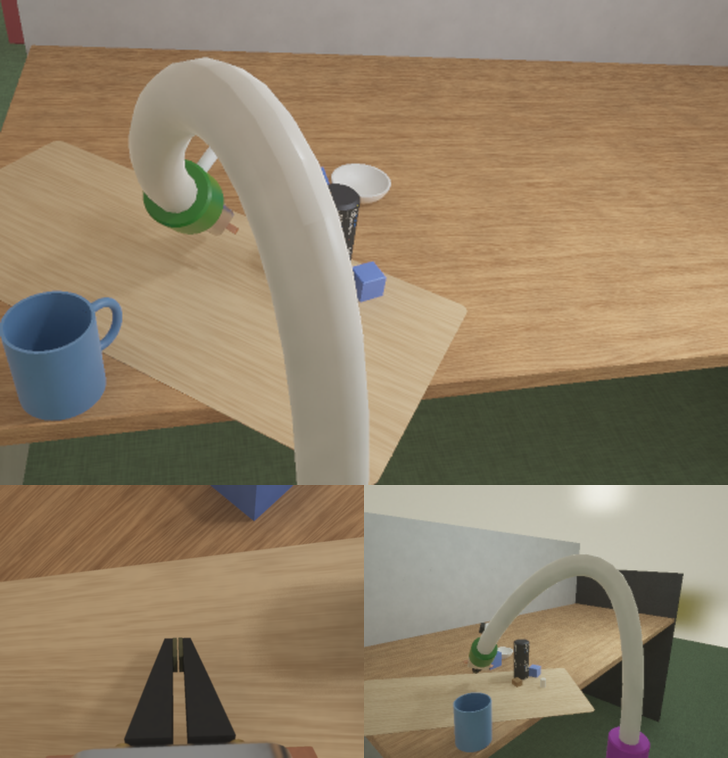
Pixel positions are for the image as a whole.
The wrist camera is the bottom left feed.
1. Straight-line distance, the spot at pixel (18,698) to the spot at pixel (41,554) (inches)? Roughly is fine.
About 5 inches apart.
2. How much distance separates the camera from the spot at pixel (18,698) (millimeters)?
202 millimeters.
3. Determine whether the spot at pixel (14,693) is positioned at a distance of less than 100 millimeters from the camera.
No.
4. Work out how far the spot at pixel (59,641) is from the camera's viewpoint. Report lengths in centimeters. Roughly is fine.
Maybe 20 centimeters.
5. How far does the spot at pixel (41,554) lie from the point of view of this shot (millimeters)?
Roughly 228 millimeters from the viewpoint.
